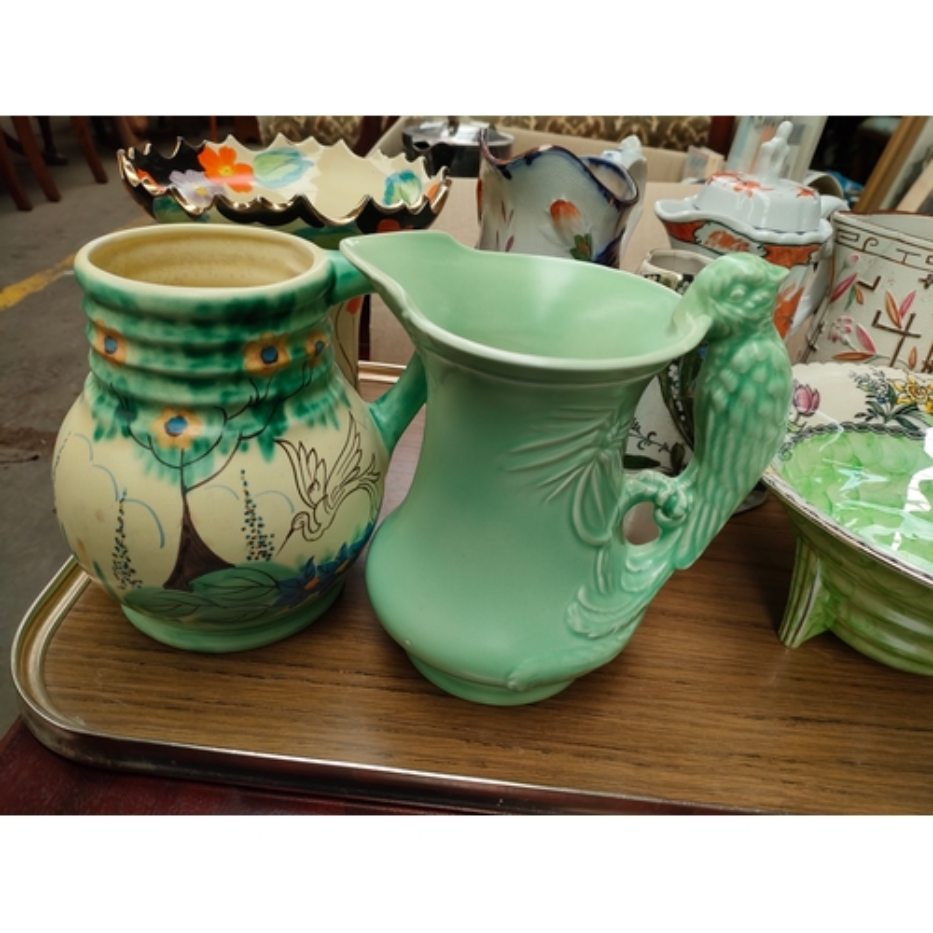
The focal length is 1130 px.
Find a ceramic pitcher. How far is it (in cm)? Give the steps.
Position in the image: (557, 454)
Edge pixels: (448, 689), (635, 278)
Apparent size = sqrt((635 - 448)**2 + (689 - 278)**2) = 452 px
Real size ~ 22.5 cm
Depth = focal length * real size / apparent size = 1130 * 22.5 / 452 = 56.2 cm
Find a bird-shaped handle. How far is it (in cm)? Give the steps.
Position in the image: (717, 445)
Edge pixels: (616, 650), (780, 269)
Apparent size = sqrt((780 - 616)**2 + (650 - 269)**2) = 415 px
Real size ~ 20.7 cm
Depth = focal length * real size / apparent size = 1130 * 20.7 / 415 = 56.4 cm
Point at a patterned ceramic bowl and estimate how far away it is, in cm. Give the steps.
Position in the image: (286, 189)
Edge pixels: (122, 178), (446, 196)
Apparent size = sqrt((446 - 122)**2 + (196 - 178)**2) = 324 px
Real size ~ 22.4 cm
Depth = focal length * real size / apparent size = 1130 * 22.4 / 324 = 78.1 cm
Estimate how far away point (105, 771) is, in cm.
58.7
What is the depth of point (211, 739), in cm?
58.1
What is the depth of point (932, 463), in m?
0.763
